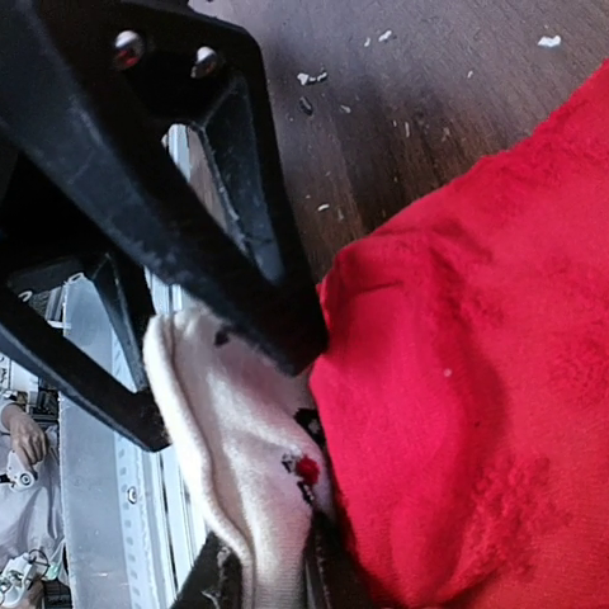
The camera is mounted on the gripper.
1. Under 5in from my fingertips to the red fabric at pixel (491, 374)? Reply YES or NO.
YES.
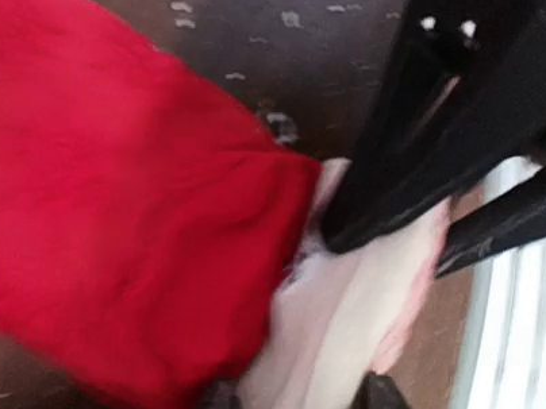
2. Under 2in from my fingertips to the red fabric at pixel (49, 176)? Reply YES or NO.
NO.
